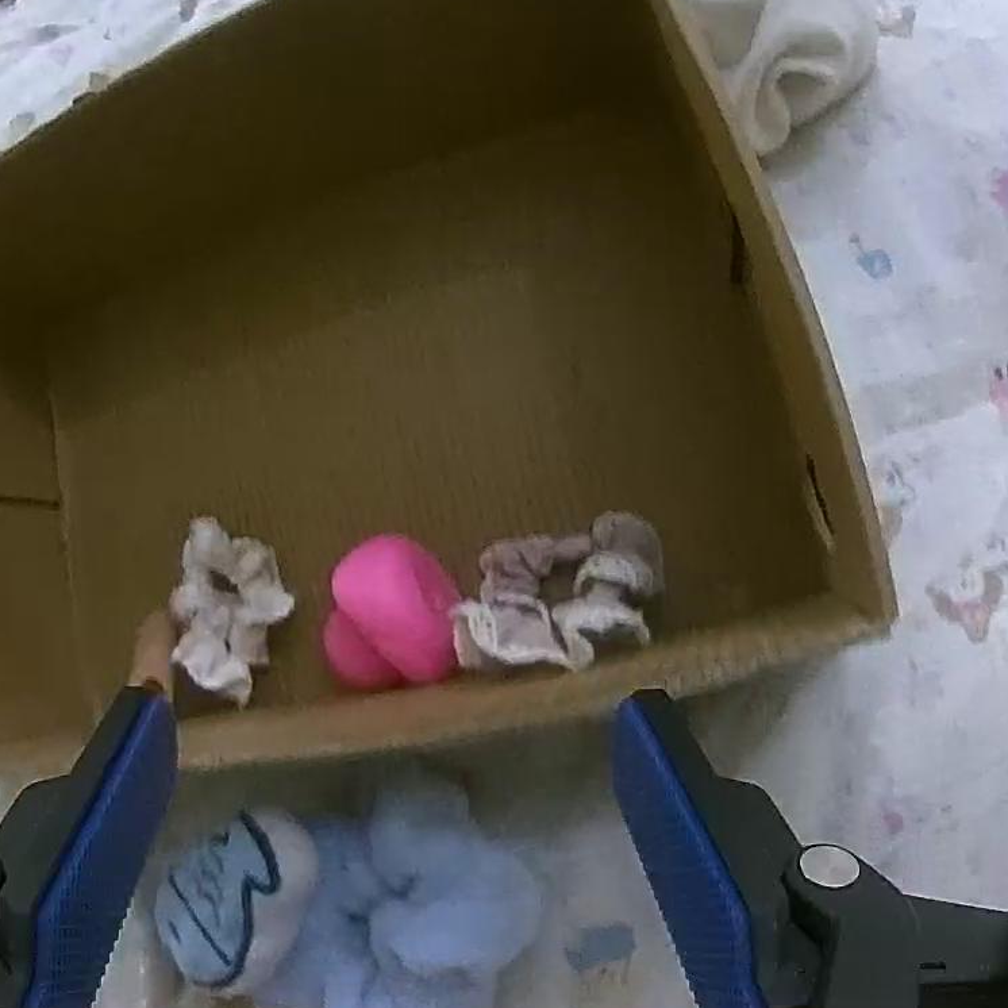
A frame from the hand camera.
Q1. What gripper opening do I need for the white scrunchie, in centimetres?
A1. 3.6 cm.

Q2. What's the distance to the white scrunchie from the camera position, in centimetres?
A2. 27.7 cm.

Q3. Need to know how long the white scrunchie is before moving on. Answer in centimetres.
A3. 5.1 cm.

Q4. Of the pink squishy toy and the light blue plush, which is a longer way from the camera?
A4. The pink squishy toy.

